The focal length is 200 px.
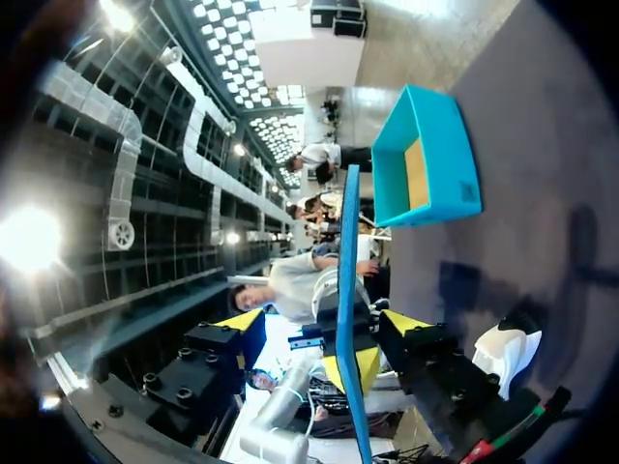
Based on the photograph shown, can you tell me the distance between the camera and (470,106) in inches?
11.66

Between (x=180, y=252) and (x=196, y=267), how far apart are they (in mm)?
803

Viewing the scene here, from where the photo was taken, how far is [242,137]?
20.509 ft

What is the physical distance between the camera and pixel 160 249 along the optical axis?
11.497 feet

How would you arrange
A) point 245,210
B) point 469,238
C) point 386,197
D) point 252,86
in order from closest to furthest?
point 469,238, point 386,197, point 252,86, point 245,210

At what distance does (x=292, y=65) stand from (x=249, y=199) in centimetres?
482.0

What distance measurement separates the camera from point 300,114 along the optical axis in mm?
6178

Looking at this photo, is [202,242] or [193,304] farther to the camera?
[202,242]

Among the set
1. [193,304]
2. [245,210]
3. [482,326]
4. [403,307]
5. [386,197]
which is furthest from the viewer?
[245,210]

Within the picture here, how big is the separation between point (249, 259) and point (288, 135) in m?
4.851

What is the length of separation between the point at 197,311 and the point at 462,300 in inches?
226.97

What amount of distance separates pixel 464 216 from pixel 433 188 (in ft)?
0.469

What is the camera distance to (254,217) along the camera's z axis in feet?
24.281

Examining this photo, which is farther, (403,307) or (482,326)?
(403,307)

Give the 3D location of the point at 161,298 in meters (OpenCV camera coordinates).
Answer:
(-3.756, 1.405, 3.459)

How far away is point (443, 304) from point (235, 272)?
6.975 meters

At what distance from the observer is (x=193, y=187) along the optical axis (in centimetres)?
451.8

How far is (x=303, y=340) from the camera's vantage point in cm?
21.4

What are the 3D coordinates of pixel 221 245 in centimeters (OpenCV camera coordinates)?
(-331.3, 24.3, 609.6)

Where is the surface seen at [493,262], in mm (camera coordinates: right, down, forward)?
(332, 48, 292)

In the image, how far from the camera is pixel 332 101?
5.679 m

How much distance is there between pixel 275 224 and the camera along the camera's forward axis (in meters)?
7.510

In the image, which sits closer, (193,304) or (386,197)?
(386,197)
